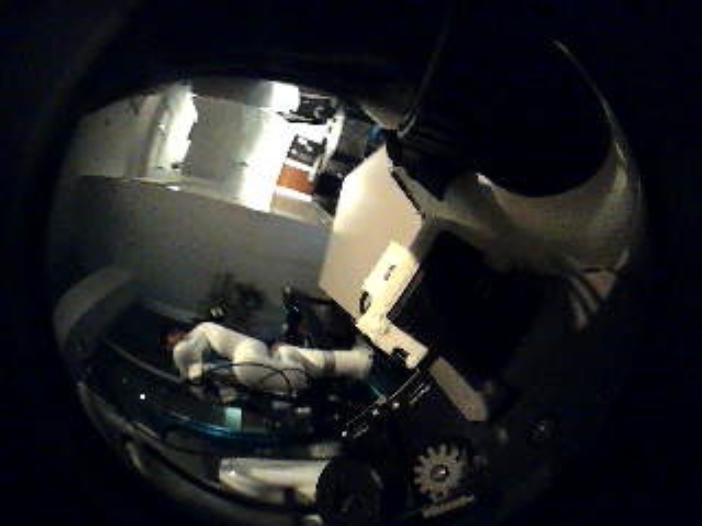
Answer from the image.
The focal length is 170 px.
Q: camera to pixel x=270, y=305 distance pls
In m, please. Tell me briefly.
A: Estimated at 2.24 metres.
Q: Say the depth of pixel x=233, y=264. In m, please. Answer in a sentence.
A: It's roughly 1.89 metres from the lens.
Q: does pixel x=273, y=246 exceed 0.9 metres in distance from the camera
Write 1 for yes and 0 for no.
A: 1
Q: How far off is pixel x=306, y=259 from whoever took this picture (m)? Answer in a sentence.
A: Its depth is about 2.24 metres.
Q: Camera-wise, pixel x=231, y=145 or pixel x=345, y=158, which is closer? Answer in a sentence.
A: Pixel x=345, y=158 is in front.
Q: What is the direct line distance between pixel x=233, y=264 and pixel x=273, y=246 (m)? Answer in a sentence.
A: That's roughly 0.59 metres.
